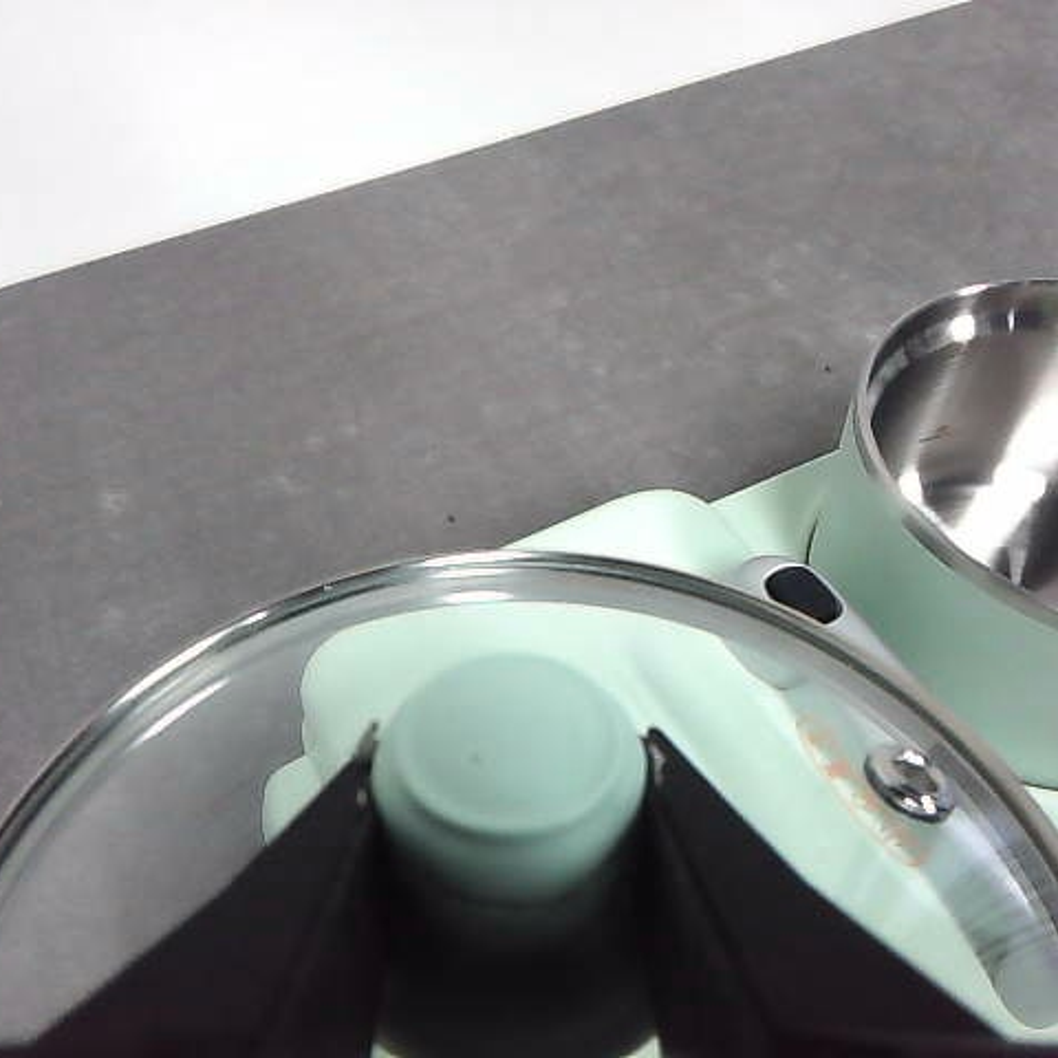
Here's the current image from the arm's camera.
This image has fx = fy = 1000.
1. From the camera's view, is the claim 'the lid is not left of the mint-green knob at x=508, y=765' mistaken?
no
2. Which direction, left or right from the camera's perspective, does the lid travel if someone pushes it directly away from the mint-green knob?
right
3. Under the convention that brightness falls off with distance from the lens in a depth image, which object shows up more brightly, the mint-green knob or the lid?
the mint-green knob
